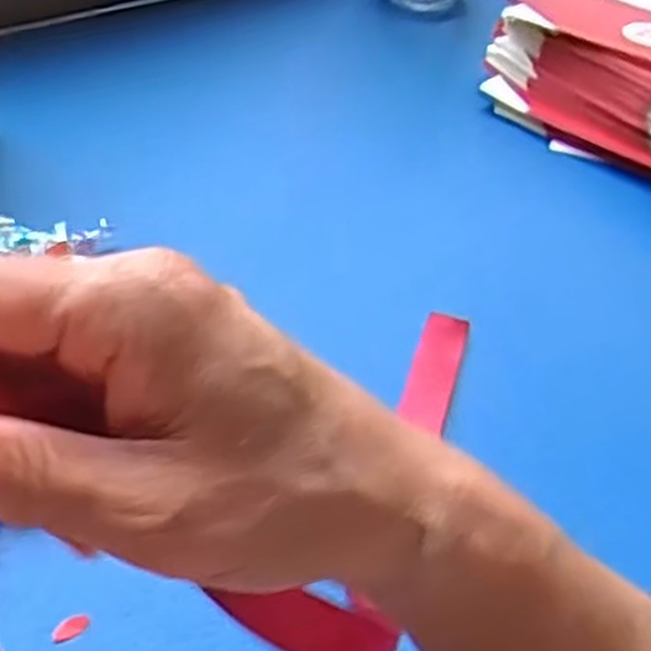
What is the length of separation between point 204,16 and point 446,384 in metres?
0.42

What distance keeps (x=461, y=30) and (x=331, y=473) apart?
0.58 meters

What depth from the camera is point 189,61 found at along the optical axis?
0.68 m

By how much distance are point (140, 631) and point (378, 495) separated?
15.9 cm

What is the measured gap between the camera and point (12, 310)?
167mm

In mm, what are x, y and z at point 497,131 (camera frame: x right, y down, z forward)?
(107, -122, 617)

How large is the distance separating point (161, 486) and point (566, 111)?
48.9cm

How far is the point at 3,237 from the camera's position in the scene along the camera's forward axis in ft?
1.44

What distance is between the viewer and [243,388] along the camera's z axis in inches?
6.78

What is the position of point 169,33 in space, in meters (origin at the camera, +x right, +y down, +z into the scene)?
(-0.118, -0.215, 0.688)

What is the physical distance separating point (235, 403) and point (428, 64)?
0.54 m

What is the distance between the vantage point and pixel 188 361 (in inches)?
6.67

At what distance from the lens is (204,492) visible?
170mm

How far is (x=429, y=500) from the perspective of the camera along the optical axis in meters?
0.19

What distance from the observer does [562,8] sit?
0.63 m

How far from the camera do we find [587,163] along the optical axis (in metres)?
0.59

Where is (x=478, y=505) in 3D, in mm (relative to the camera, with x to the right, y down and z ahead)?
(32, 38, 194)
